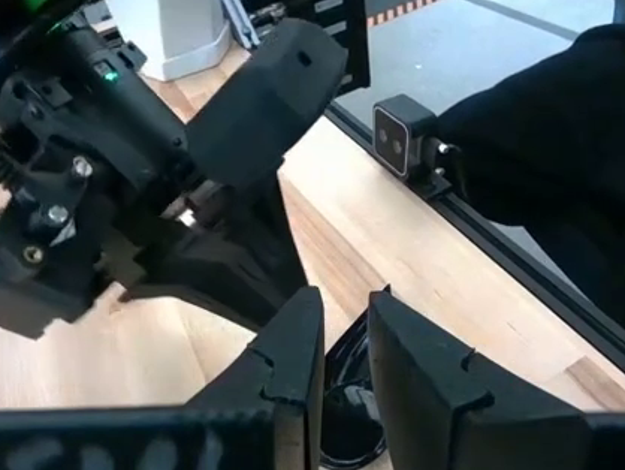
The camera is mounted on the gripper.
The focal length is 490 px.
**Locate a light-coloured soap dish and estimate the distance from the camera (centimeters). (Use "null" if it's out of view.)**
null

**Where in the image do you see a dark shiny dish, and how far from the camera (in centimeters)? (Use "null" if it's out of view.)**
(346, 416), 23 centimetres

